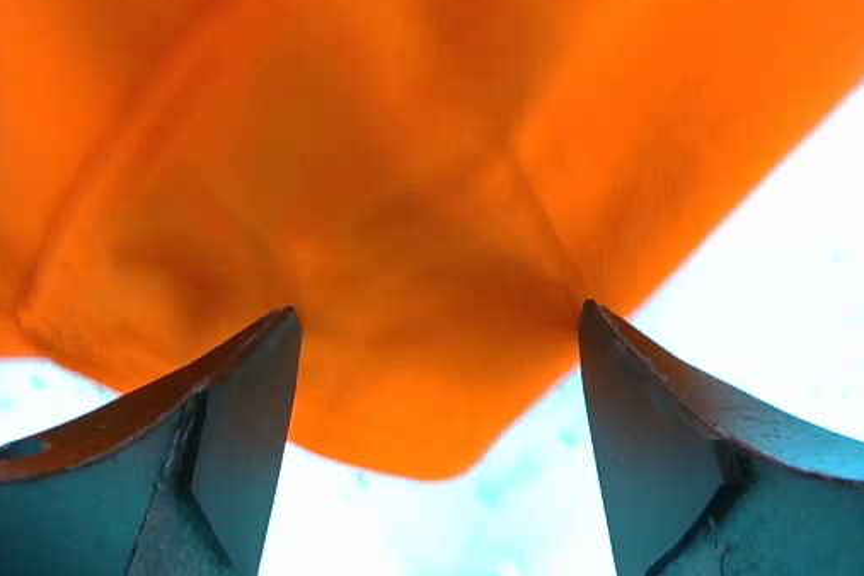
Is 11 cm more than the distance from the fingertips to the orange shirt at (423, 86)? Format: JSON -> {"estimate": true}
